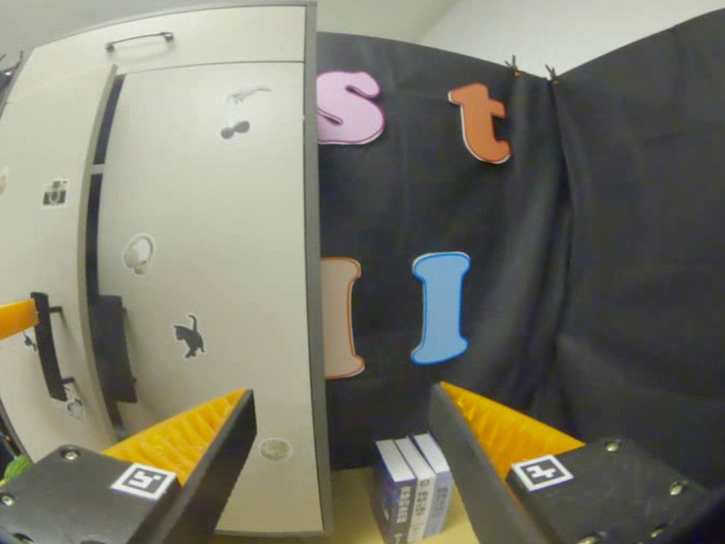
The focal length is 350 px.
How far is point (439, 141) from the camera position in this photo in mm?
791

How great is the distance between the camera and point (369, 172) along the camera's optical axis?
0.761 m

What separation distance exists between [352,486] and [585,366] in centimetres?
72.3

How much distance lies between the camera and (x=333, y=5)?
155.8 centimetres

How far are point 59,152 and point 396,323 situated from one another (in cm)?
77.6

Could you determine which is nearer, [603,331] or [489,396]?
[603,331]

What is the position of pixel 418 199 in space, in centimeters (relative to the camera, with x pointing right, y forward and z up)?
(13.5, 78.8, 19.3)

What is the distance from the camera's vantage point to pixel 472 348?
854 millimetres

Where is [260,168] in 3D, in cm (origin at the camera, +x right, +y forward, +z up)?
(-12.1, 37.8, 14.0)

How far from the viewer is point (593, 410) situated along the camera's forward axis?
0.706 m

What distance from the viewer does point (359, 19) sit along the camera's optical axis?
1.742m

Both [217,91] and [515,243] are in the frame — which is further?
[515,243]

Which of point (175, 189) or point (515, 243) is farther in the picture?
point (515, 243)

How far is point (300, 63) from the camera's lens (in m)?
0.385

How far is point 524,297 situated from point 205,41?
36.85 inches

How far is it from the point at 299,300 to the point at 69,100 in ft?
1.569

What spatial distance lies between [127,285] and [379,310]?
0.561 m

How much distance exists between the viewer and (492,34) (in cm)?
129.3

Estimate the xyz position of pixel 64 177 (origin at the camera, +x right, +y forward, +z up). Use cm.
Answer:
(-38.4, 29.9, 13.2)

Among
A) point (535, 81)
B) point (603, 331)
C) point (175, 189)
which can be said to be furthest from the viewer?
point (535, 81)

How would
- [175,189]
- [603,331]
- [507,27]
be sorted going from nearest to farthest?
[175,189]
[603,331]
[507,27]

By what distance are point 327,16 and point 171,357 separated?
8.022ft

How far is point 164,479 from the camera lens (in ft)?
0.212
